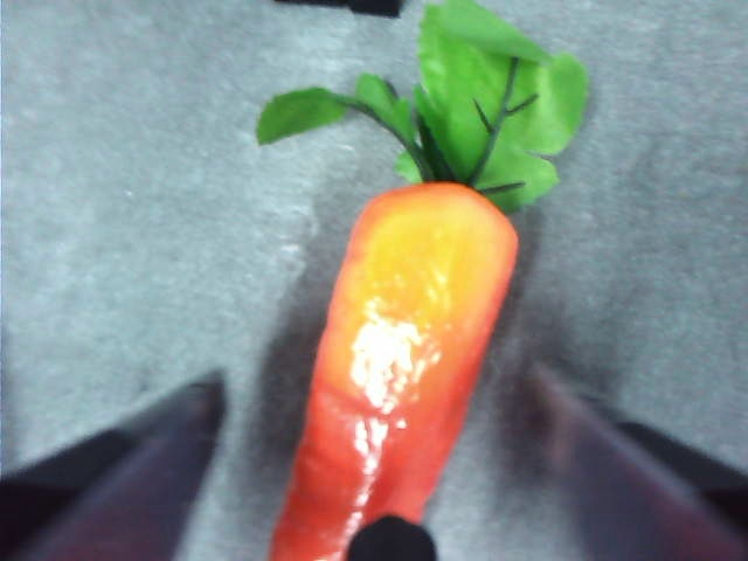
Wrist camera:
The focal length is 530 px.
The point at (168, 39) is 0.0 cm above the table.
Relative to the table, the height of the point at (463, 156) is 2.3 cm.
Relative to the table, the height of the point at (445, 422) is 2.6 cm.
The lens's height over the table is 14.4 cm.
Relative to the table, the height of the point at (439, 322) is 3.6 cm.
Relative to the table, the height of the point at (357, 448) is 3.2 cm.
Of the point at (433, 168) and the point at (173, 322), the point at (433, 168) is higher.
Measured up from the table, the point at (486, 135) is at 2.6 cm.
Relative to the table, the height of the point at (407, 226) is 4.0 cm.
